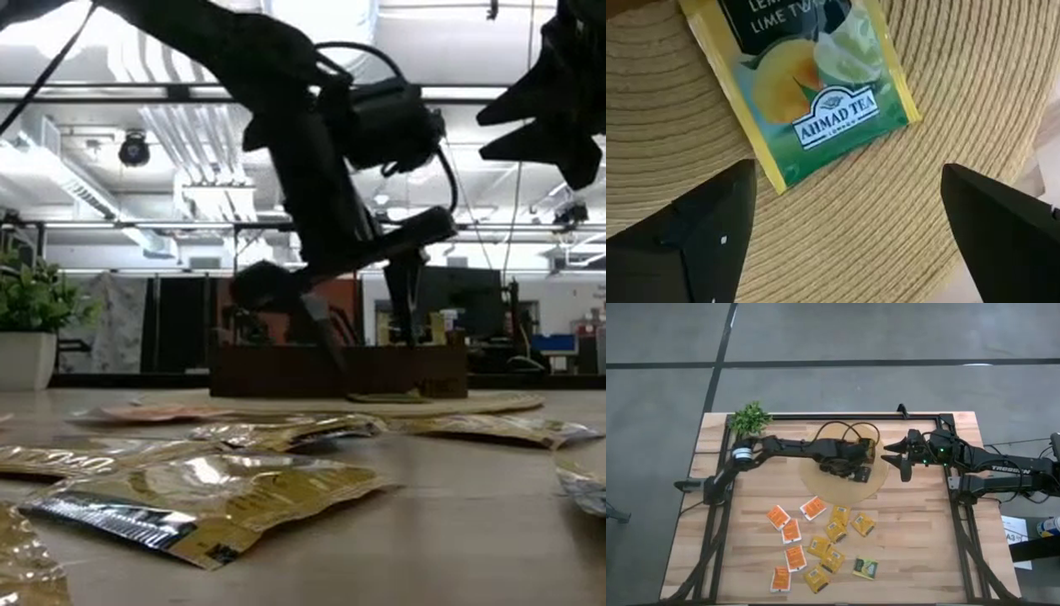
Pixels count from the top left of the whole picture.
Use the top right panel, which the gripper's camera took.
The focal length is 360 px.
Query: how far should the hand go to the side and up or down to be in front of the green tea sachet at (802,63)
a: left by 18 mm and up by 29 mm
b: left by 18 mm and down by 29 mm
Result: a
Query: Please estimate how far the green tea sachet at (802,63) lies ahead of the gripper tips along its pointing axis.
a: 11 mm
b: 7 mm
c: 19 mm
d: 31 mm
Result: d
